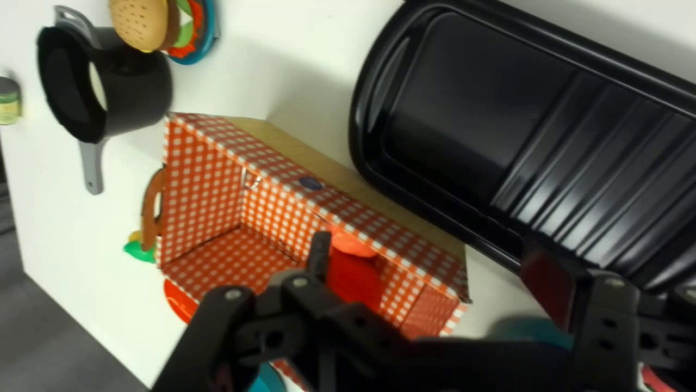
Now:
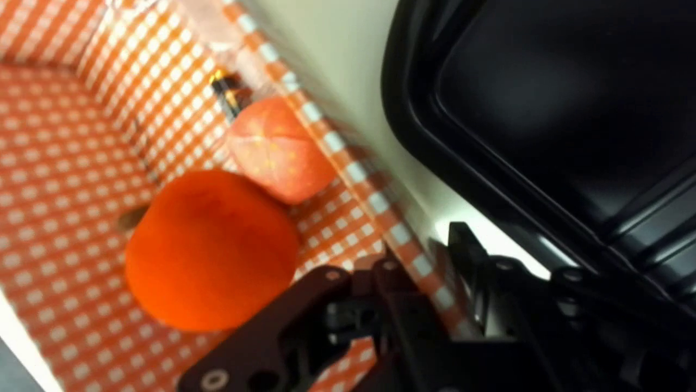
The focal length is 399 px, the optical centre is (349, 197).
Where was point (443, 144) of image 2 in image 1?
[385, 177]
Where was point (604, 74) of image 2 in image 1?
[459, 127]
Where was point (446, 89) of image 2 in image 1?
[386, 144]
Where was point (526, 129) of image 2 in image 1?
[431, 159]
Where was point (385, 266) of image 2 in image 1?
on the gripper
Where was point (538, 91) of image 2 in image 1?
[431, 139]
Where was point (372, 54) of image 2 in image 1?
[344, 131]
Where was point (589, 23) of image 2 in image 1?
[444, 103]
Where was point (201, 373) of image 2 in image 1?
on the gripper
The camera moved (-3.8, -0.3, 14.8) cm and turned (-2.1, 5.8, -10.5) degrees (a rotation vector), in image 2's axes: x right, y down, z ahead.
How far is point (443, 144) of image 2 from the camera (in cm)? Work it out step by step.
In image 1: (385, 177)
Lens distortion: small
Corrected for the turn = (385, 177) rotated by (2.1, -5.8, 10.5) degrees = (349, 166)
Disparity in x = 349 - 443 = -94 px
Pixels from centre = 349 - 349 = 0 px
Depth = (focal length * move right - pixels from centre * move ahead) / disparity = (399 * (-3.8) - 0 * 14.8) / (-94) = (-1516.2 - 0) / (-94) = -1516.2 / (-94) = 16.1 cm
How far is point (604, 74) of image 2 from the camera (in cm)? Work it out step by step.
In image 1: (459, 127)
Lens distortion: small
Corrected for the turn = (459, 127) rotated by (2.1, -5.8, 10.5) degrees = (429, 131)
Disparity in x = 429 - 604 = -175 px
Pixels from centre = 429 - 349 = 80 px
Depth = (focal length * move right - pixels from centre * move ahead) / disparity = (399 * (-3.8) - 80 * 14.8) / (-175) = (-1516.2 - 1184) / (-175) = -2700.2 / (-175) = 15.4 cm
